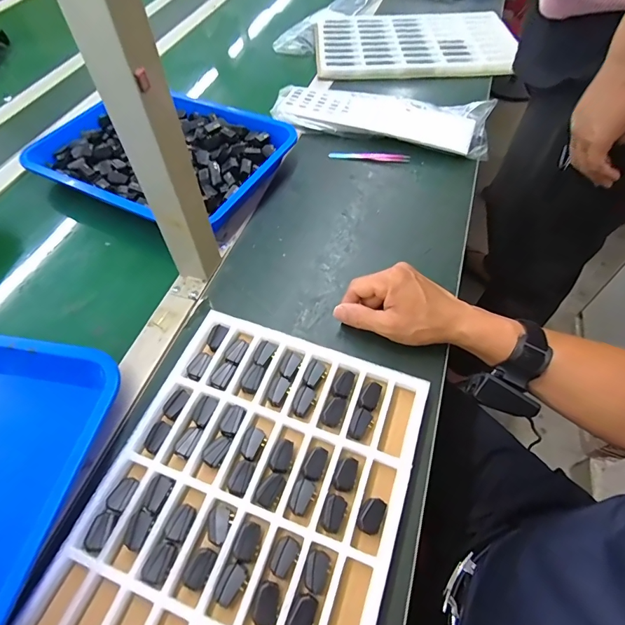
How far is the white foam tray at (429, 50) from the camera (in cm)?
82.8
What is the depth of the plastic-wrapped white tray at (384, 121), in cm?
66.4
